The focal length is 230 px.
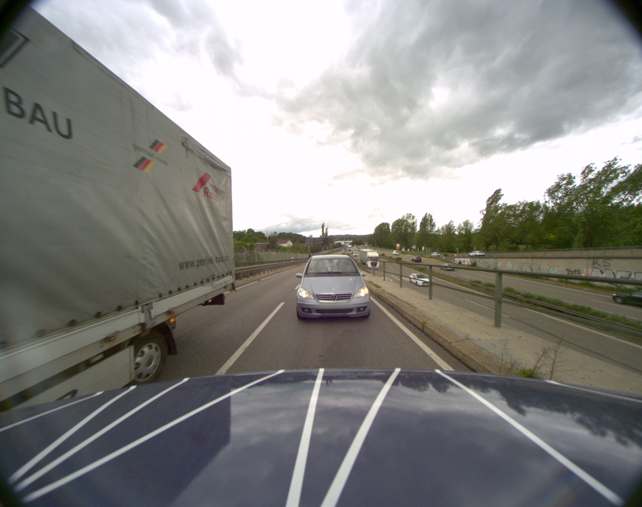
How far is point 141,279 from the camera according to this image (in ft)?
7.68

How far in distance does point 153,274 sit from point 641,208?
55.5 metres

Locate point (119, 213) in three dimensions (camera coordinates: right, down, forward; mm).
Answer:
(-1871, -396, 2076)

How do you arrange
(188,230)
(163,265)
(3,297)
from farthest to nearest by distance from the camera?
(188,230), (163,265), (3,297)

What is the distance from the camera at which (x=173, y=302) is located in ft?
9.37

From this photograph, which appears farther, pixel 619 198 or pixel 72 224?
pixel 619 198

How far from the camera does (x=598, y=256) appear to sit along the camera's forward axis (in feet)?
93.4

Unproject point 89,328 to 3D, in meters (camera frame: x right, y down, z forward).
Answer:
(-1.88, 0.58, 1.82)

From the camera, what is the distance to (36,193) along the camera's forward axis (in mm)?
1462

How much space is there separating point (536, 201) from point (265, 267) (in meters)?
62.8

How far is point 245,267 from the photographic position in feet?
54.4

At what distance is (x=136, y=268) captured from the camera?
2276 millimetres

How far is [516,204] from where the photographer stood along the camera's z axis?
48.9 metres

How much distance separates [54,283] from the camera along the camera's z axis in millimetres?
1565

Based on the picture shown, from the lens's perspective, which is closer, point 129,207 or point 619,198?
point 129,207

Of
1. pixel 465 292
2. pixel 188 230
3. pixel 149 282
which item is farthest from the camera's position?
pixel 465 292

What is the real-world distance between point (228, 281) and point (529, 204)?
67.2 metres

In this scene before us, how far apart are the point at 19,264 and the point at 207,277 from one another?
2.34 meters

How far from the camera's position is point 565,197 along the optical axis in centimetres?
4448

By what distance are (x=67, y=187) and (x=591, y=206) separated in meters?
61.9

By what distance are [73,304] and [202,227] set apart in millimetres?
2071

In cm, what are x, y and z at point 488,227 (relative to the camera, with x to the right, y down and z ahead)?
(4310, -728, 5838)

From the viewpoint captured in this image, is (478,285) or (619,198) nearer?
(478,285)
